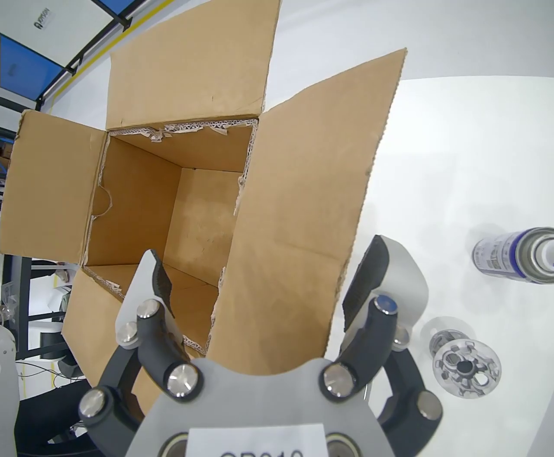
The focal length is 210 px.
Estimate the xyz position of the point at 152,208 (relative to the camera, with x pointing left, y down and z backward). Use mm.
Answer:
(243, -47, -428)

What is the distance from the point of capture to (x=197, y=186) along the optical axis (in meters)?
0.435

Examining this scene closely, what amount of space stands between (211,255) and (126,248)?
0.544ft

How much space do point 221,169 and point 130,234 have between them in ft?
0.706

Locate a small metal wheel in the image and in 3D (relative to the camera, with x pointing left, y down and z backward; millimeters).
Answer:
[465,369], at (-187, 130, -185)

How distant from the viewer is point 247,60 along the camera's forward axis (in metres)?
0.177

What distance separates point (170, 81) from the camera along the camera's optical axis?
229 mm

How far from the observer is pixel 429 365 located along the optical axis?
24.1cm

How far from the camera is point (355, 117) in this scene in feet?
0.383

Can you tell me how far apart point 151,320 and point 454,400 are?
0.340 metres

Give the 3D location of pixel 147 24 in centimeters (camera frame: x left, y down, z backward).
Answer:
(113.9, -195.9, -176.1)

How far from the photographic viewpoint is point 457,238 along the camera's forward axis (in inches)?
9.36

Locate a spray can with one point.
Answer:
[515,255]

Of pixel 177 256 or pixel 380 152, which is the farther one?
pixel 177 256

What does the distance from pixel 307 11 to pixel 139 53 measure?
1.288m

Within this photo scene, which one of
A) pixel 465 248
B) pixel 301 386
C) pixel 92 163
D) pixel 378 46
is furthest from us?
pixel 378 46

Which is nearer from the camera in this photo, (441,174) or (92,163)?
(441,174)

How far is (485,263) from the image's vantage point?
0.662 ft

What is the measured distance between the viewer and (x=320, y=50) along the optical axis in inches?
38.70
